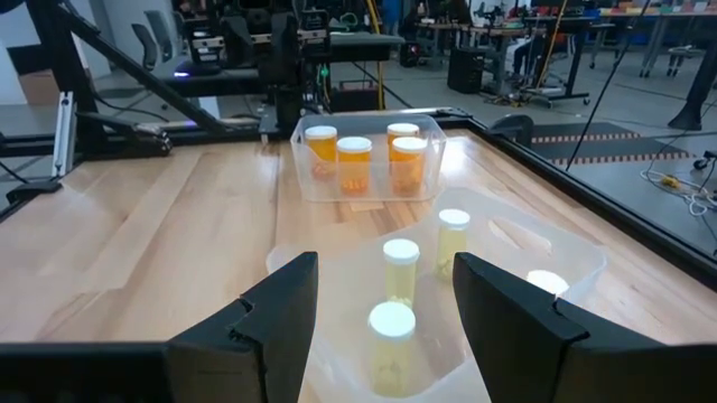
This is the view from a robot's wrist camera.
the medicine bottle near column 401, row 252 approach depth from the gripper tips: 146 millimeters
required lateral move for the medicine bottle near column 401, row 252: right
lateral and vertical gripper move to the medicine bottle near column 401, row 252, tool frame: 24 millimeters right, then 73 millimeters down
